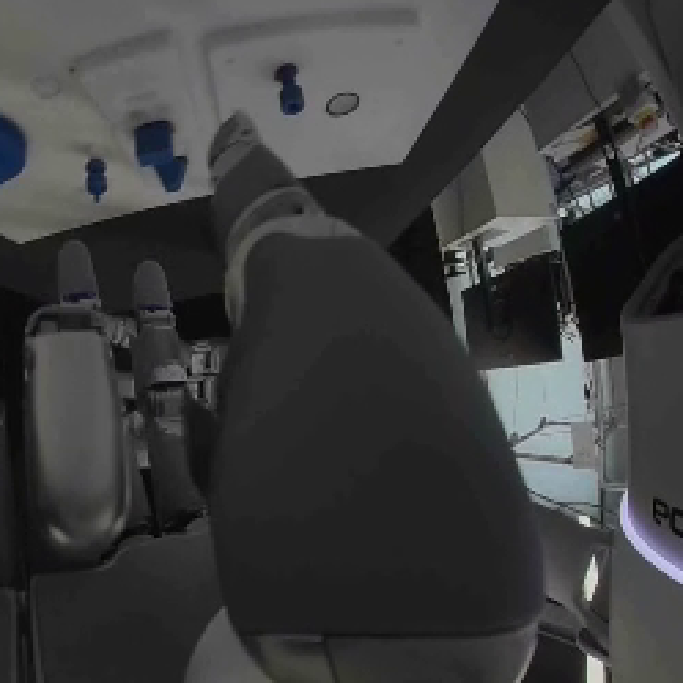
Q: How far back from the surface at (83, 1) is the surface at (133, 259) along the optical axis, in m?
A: The surface at (133, 259) is farther by 0.276 meters.
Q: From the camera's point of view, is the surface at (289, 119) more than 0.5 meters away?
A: No
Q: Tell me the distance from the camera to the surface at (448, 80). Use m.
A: About 0.236 meters.
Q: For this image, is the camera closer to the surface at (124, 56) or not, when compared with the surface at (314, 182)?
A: Yes
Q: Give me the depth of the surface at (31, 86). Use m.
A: Its depth is about 0.120 meters.
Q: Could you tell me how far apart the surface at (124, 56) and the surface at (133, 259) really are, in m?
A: Approximately 0.282 meters.
